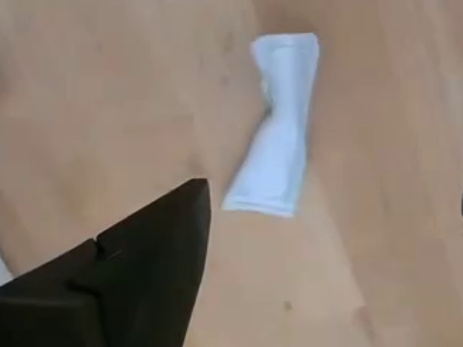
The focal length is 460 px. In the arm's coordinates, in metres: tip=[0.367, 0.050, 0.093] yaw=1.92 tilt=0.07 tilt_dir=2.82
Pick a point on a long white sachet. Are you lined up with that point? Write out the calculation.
Long white sachet: at (276, 122)
Going straight down, the gripper lands at: (306, 95)
Offset right in the picture ≈ -0.012 m
Offset up in the picture ≈ -0.013 m
Picture right, in the arm's axes = (cos(yaw), sin(yaw)) = (cos(1.92), sin(1.92)) = (-0.342, 0.940)
Picture up, in the arm's axes = (-sin(yaw), cos(yaw)) = (-0.940, -0.342)
Move = offset right · picture right + offset up · picture up = -0.012 · (-0.342, 0.940) + (-0.013) · (-0.940, -0.342) = (0.016, -0.007) m
Goal = tip + move = (0.367, 0.050) + (0.016, -0.007) = (0.383, 0.043) m
Distance to move = √(0.016² + (-0.007)²) = 0.017 m
Lined up (within 0.02 m)? 0.017 < 0.02, so yes
